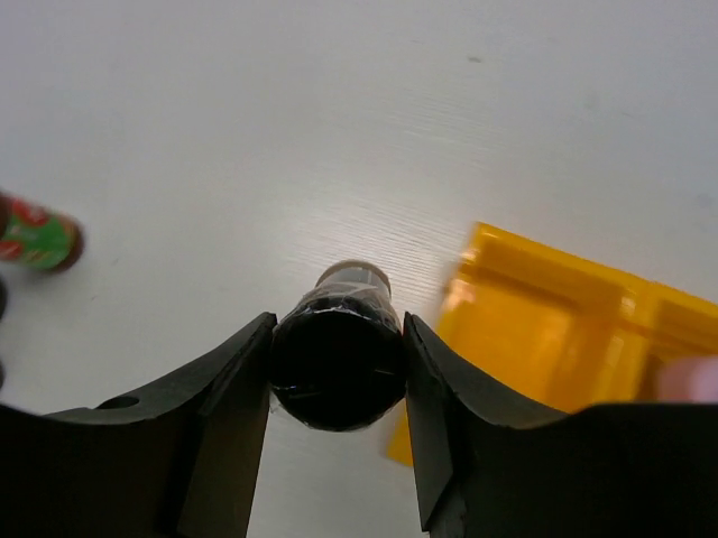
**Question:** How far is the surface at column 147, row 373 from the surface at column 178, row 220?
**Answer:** 13.6 cm

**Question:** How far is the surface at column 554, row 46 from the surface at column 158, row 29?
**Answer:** 37.5 cm

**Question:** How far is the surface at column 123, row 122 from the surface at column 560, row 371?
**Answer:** 44.5 cm

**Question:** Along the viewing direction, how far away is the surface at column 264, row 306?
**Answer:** 37.6 cm

